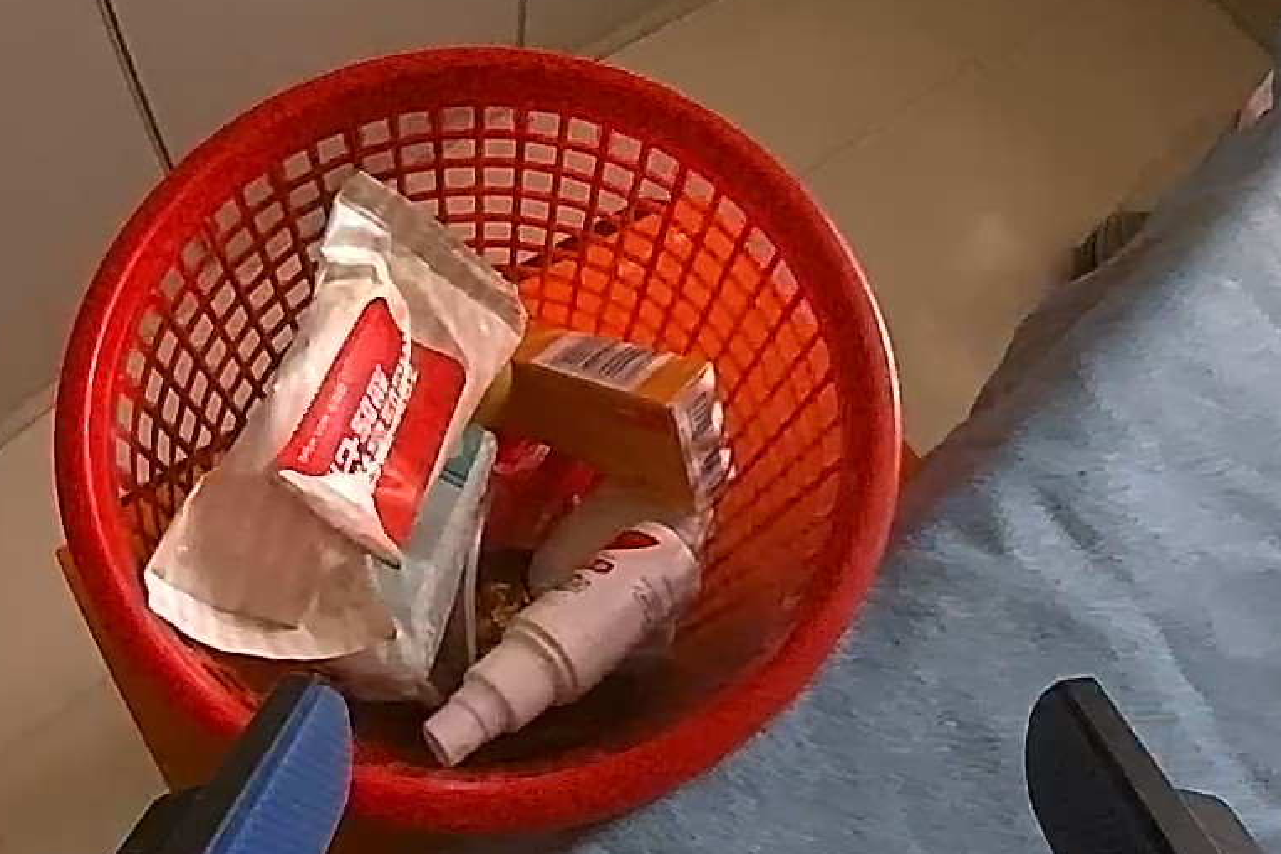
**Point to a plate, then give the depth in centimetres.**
I'd need a view that shows the plate, and this one doesn't.

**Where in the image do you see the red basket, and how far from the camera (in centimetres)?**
column 478, row 427, 28.5 centimetres

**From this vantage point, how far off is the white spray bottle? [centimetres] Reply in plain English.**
It's 28.5 centimetres away.

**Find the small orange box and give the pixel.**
column 622, row 398

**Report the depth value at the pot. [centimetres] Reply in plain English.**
I can't spot any pot.

